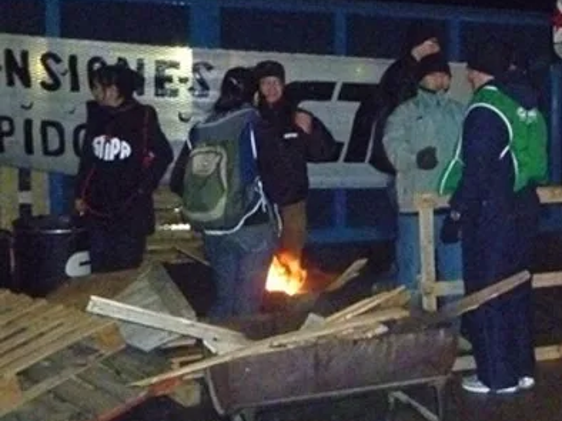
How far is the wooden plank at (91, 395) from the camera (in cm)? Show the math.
Endpoints: (57, 385), (117, 407)
Real span ≈ 29.0 cm
Span in the image = √((117 − 57)² + (407 − 385)²) = 64 px
Focal length ≈ 1270 px
Distance from the camera = focal length × real span / span in the image = 1270 × 29.0 / 64 = 575.5 cm
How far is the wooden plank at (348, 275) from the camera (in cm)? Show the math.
Endpoints: (329, 292), (367, 258)
Real span ≈ 28.8 cm
Span in the image = √((367 − 329)² + (292 − 258)²) = 51 px
Distance from the camera = focal length × real span / span in the image = 1270 × 28.8 / 51 = 717.2 cm
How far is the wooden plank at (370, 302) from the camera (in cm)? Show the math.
Endpoints: (327, 323), (405, 287)
Real span ≈ 38.7 cm
Span in the image = √((405 − 327)² + (323 − 287)²) = 86 px
Distance from the camera = focal length × real span / span in the image = 1270 × 38.7 / 86 = 571.5 cm
